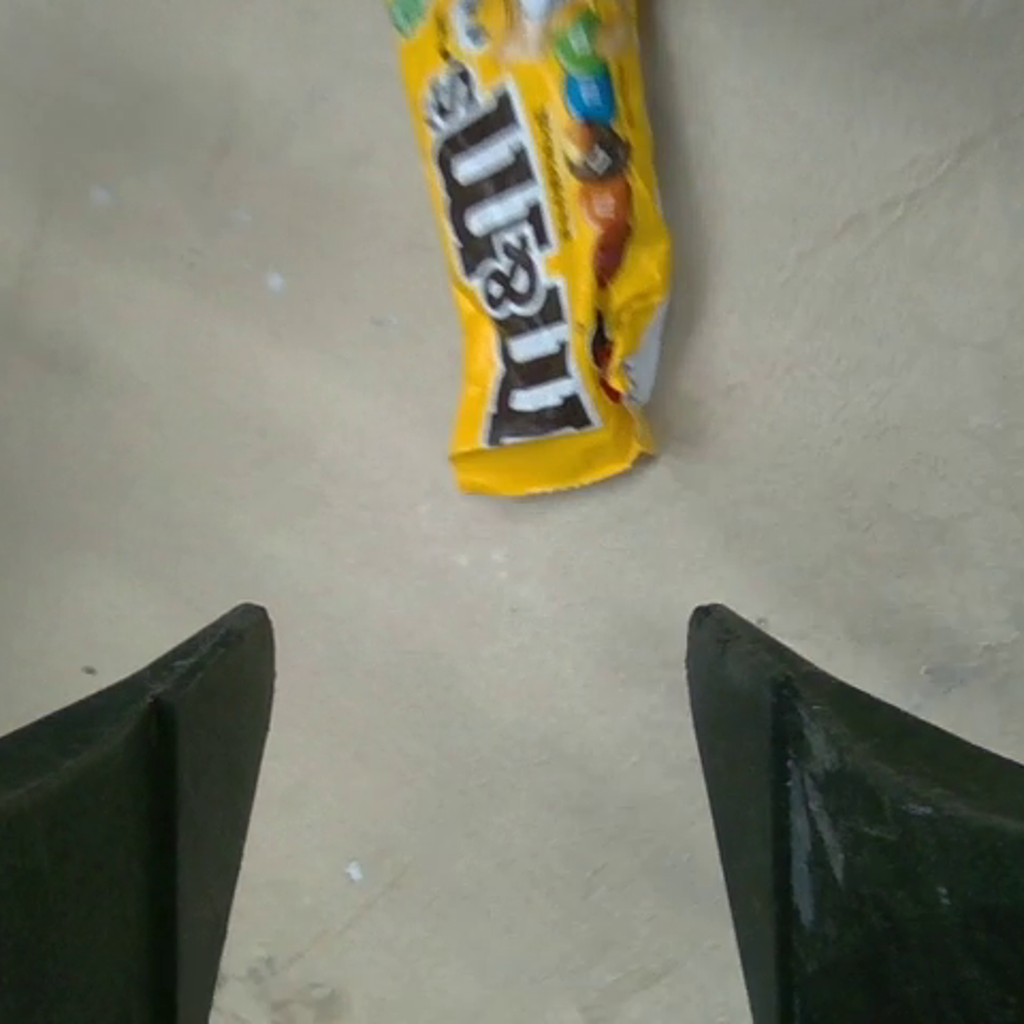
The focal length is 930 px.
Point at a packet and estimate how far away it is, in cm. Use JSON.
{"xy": [521, 84], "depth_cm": 18.4}
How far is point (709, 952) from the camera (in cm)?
21.8
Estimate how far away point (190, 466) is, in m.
0.271
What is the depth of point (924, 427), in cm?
18.2
